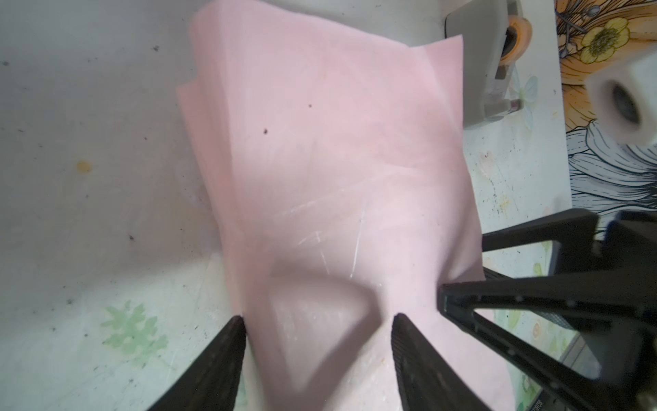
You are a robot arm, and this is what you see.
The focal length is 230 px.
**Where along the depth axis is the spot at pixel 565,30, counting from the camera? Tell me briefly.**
45.2 cm or so.

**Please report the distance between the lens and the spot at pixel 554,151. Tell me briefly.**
39.7 cm or so.

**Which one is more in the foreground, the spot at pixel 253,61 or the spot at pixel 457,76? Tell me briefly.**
the spot at pixel 253,61

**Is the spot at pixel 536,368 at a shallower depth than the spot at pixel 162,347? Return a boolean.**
true

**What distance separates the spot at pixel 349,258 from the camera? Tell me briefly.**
It's about 9.0 cm away.

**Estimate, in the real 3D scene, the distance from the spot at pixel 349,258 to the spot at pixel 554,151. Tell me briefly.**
Roughly 50.7 cm.

